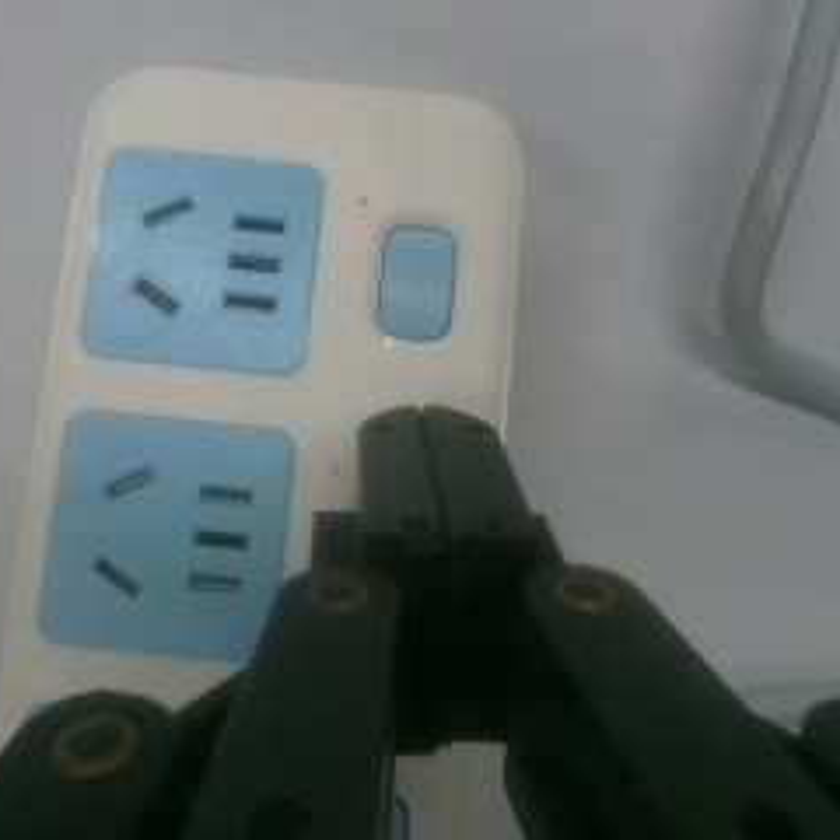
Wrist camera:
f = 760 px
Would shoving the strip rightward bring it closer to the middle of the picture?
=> yes
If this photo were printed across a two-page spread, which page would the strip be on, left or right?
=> left
